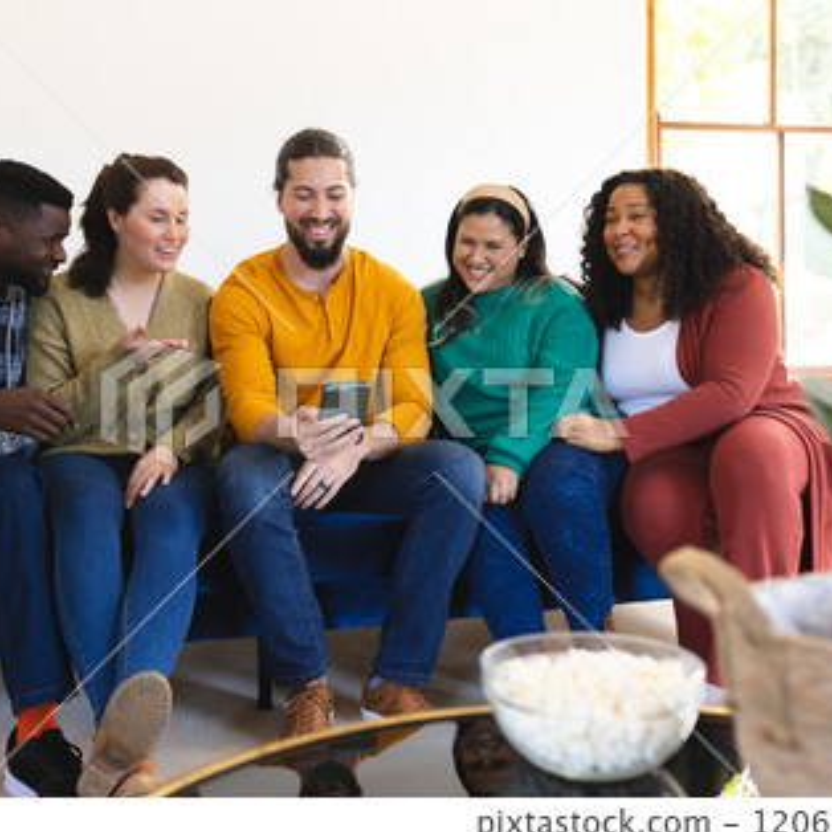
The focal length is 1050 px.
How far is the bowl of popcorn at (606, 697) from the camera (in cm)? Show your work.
Edges: (480, 685), (705, 690)
Actual size: about 18.0 cm
Size in the image = sqrt((705 - 480)^2 + (690 - 685)^2) = 225 px
Distance from the camera = focal length * actual size / size in the image = 1050 * 18.0 / 225 = 84.0 cm
